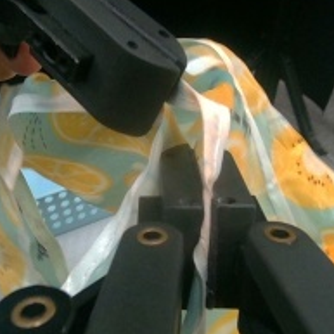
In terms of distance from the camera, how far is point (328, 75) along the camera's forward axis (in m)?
1.41

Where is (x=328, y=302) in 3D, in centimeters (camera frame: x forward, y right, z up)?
(5.6, 2.3, -2.0)

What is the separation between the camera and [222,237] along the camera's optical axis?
0.262ft

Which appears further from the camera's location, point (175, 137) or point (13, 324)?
point (175, 137)

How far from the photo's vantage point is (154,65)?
0.271ft

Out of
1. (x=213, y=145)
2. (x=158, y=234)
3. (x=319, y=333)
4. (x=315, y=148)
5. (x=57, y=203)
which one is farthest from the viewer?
(x=315, y=148)

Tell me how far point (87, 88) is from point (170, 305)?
59 mm

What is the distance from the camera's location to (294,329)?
0.05 meters

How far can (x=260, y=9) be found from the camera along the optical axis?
4.454 feet

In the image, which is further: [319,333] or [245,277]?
[245,277]

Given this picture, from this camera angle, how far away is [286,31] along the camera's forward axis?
1.44 meters

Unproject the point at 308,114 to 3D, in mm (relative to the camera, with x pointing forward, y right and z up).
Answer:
(1619, 607, 224)

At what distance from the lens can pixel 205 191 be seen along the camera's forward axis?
88 millimetres

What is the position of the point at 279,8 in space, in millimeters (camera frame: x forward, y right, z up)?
(1376, 415, 590)

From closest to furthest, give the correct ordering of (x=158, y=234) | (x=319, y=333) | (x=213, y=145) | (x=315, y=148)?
1. (x=319, y=333)
2. (x=158, y=234)
3. (x=213, y=145)
4. (x=315, y=148)

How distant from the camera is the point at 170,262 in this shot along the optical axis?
0.213 ft

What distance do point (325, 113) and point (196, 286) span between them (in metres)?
1.70

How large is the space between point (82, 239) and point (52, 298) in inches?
15.55

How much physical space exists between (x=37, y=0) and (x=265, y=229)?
0.08m

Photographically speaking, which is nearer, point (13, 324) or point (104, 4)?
point (13, 324)

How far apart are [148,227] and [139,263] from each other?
11 mm

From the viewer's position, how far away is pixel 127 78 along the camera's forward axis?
0.280ft
